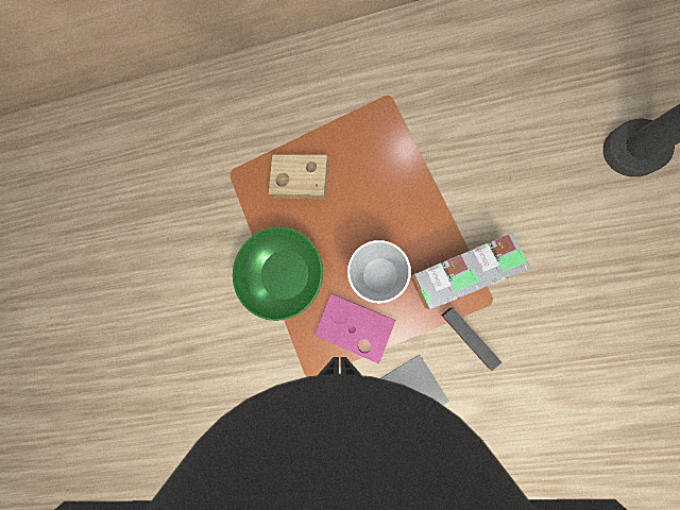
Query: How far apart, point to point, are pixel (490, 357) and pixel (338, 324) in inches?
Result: 10
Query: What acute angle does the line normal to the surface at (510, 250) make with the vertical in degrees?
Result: 0
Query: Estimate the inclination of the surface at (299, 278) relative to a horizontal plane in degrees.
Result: 0
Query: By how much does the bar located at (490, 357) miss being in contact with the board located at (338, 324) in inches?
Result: 3
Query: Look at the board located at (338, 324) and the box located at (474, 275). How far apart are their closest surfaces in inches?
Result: 2
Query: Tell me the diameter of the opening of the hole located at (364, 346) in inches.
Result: 1
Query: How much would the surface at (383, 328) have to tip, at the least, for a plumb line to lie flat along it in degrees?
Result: 90
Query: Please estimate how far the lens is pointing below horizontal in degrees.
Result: 79
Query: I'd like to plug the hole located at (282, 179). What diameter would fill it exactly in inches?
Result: 1
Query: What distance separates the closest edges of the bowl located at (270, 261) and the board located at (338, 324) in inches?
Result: 1
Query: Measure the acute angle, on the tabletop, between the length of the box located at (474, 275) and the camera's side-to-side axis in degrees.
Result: 23
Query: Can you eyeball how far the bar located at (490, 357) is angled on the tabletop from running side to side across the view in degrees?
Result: 50
